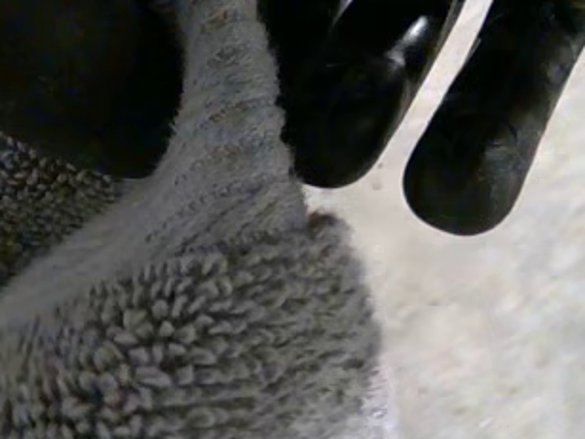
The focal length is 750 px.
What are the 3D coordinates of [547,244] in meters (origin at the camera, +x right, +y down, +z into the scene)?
(0.213, 0.021, 0.648)

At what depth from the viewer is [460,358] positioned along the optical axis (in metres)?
0.582

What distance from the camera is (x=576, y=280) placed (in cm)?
63.8

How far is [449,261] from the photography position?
618mm

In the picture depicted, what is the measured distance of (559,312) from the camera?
2.034 ft

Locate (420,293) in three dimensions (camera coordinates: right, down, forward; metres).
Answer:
(0.100, 0.059, 0.598)

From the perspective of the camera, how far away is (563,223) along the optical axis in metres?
0.662

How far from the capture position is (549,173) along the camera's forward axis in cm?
68.4

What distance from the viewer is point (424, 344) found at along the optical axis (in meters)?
0.579

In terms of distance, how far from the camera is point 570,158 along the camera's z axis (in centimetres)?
69.8

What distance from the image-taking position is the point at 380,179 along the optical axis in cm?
63.9

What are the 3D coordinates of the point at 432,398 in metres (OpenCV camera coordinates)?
(0.102, 0.132, 0.561)
